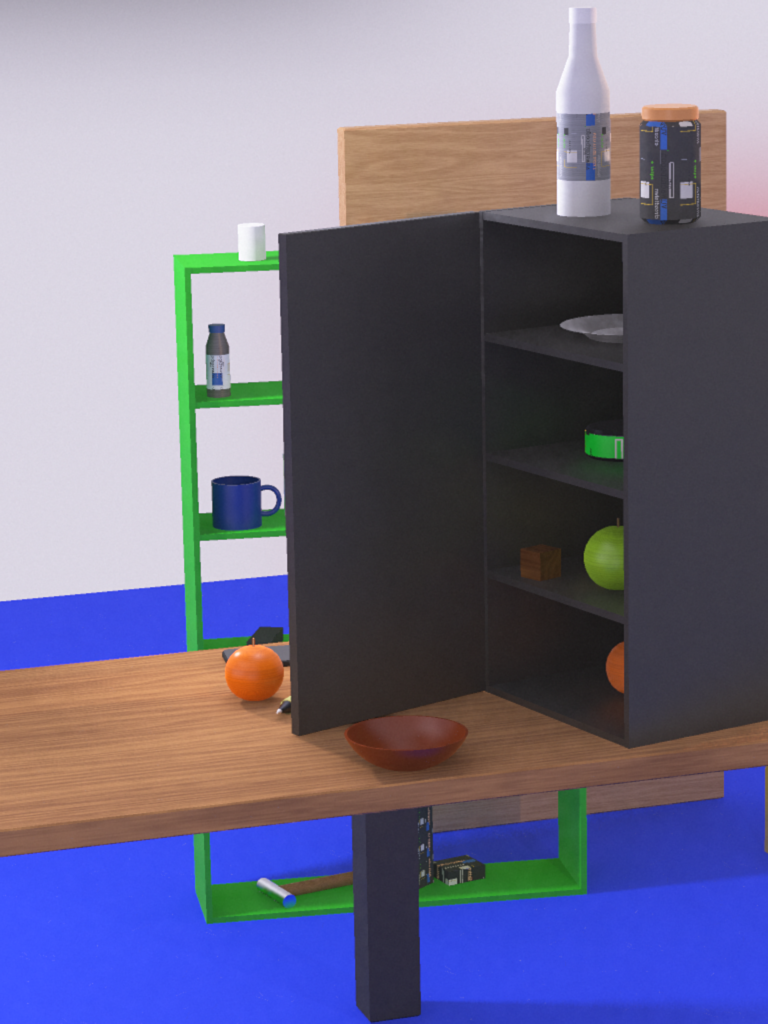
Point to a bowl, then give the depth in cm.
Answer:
[406,741], 335.8 cm

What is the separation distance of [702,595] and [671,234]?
40.9cm

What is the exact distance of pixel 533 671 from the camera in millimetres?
3615

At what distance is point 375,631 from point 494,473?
24.0 cm

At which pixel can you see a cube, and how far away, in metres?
(540, 562), 3.491 metres

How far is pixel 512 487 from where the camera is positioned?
3.553 metres

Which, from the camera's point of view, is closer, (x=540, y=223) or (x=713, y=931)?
(x=540, y=223)

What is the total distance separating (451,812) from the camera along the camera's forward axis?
6025 millimetres

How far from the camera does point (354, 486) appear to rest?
3412 mm

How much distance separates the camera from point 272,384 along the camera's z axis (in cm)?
550.5

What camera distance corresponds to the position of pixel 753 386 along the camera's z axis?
3355 millimetres

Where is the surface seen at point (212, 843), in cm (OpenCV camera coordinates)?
(-34.0, 65.7, 599.3)

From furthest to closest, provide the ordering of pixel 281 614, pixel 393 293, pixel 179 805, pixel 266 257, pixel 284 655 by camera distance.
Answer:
pixel 281 614 > pixel 266 257 > pixel 284 655 > pixel 393 293 > pixel 179 805

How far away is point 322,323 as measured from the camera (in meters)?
3.347

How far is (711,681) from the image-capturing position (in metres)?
3.395

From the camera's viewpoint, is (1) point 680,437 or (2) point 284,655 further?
(2) point 284,655

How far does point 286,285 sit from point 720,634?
624 millimetres

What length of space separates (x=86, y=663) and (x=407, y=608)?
1.585 feet

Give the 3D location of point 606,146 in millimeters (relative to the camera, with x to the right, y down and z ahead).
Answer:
(250, -410, 3395)
